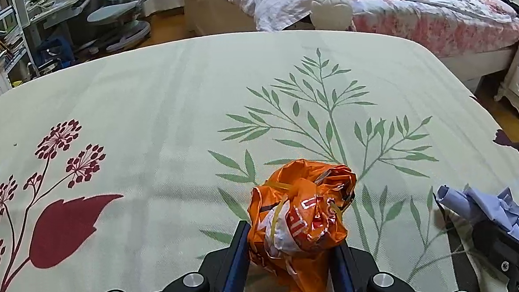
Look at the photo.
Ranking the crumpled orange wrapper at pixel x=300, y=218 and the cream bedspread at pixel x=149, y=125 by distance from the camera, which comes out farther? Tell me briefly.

The cream bedspread lies farther out.

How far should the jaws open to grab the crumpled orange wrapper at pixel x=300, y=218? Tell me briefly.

About 3.2 cm, judging by the image.

